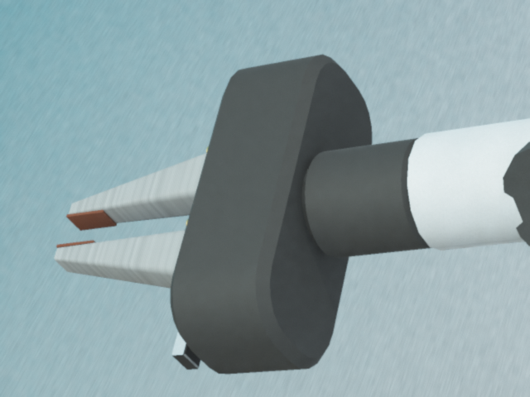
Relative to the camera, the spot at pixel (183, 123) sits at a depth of 2.5 metres.
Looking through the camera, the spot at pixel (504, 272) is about 2.3 metres away.
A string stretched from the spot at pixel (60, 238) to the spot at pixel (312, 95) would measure 1.7 metres.
